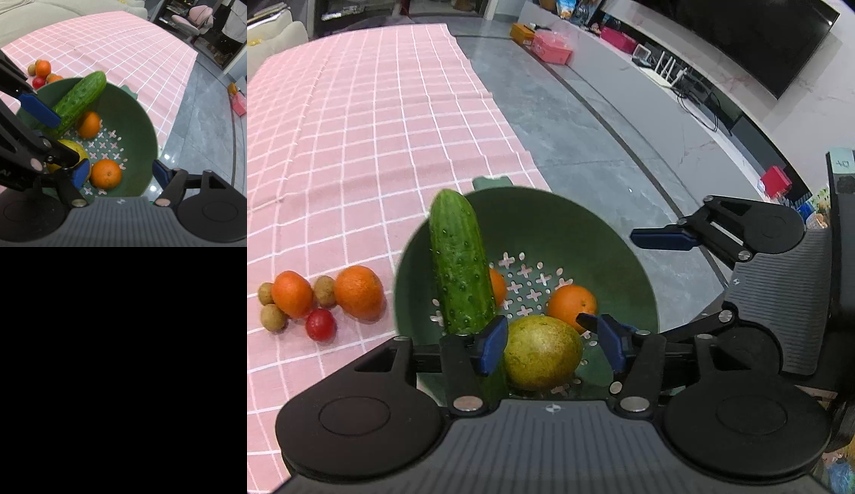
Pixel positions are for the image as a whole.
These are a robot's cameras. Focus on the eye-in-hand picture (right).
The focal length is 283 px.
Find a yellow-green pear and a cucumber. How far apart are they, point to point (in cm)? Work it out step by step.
Yellow-green pear: at (544, 351), depth ≈ 18.9 cm
Cucumber: at (458, 262), depth ≈ 16.9 cm
Difference in the image plane ≈ 8.2 cm
Depth difference = 18.9 - 16.9 = 2.0 cm
Distance = √(difference in the image plane² + depth difference²) = √(8.2² + 2.0²) = 8.4 cm
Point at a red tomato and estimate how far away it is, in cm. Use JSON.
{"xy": [320, 324], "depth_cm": 16.5}
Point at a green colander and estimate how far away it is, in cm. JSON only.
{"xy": [600, 243], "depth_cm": 25.6}
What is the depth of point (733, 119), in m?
1.239
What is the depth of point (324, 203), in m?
0.237
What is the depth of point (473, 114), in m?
0.396
